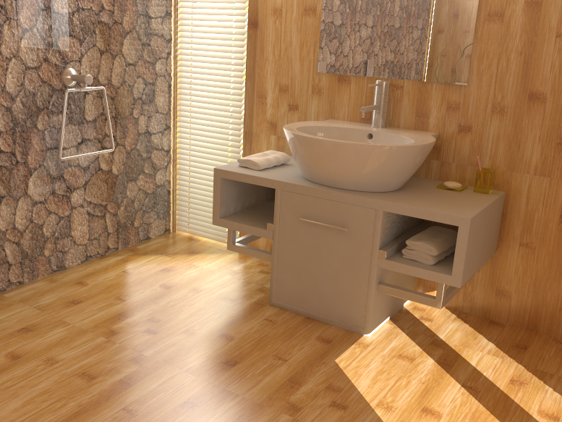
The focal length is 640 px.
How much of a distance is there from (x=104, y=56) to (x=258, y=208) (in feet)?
3.38

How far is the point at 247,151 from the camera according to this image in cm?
334

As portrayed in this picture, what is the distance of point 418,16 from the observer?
273 cm

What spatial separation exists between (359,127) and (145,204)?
4.21 ft

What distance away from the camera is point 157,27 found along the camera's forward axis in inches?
129

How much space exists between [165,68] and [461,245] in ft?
6.12

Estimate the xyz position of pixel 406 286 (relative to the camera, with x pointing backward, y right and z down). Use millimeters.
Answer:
(-2900, 561, 337)

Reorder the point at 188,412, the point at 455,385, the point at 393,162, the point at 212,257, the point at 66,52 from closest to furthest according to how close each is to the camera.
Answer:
the point at 188,412, the point at 455,385, the point at 393,162, the point at 66,52, the point at 212,257

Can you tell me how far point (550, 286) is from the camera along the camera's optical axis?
106 inches

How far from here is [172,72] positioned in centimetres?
344

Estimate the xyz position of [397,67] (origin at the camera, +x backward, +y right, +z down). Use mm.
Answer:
(-2827, 504, -622)

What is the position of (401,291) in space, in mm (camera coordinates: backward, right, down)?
(-2524, 469, 313)

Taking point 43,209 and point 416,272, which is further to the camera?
point 43,209

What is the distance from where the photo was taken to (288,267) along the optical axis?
2.75 metres

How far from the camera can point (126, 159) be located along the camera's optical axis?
3.27 metres

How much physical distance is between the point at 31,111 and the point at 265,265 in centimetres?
136

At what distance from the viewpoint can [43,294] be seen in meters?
2.80

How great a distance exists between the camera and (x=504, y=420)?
211 cm

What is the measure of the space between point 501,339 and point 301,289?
841 millimetres

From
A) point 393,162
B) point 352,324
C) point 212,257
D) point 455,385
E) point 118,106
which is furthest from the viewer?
point 212,257

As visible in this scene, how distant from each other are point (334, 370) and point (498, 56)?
1.39 meters

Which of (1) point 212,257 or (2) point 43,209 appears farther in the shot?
(1) point 212,257
